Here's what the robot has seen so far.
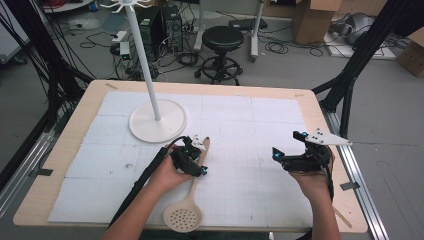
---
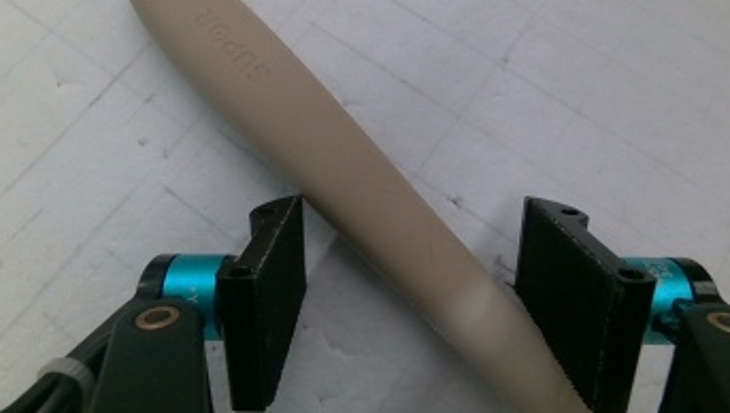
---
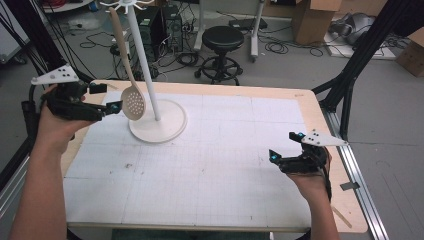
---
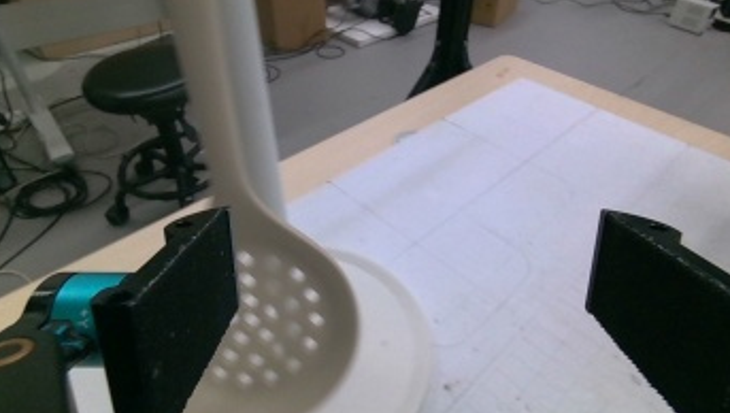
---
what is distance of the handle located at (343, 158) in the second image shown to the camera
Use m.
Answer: 0.090 meters
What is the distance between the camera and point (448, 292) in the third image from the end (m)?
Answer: 0.085 meters
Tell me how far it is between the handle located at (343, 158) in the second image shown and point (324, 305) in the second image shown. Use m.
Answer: 0.036 meters
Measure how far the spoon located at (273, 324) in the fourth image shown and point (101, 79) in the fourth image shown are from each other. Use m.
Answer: 1.111 meters
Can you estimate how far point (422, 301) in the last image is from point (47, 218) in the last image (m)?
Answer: 1.394 meters
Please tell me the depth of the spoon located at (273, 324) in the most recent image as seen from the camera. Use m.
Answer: 0.217 meters
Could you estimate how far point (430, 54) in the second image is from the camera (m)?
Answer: 0.125 meters
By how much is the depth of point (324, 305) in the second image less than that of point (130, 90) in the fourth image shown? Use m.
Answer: 0.963 meters
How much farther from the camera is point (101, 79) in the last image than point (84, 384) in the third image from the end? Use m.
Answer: 1.031 meters
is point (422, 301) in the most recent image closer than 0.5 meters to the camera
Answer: yep
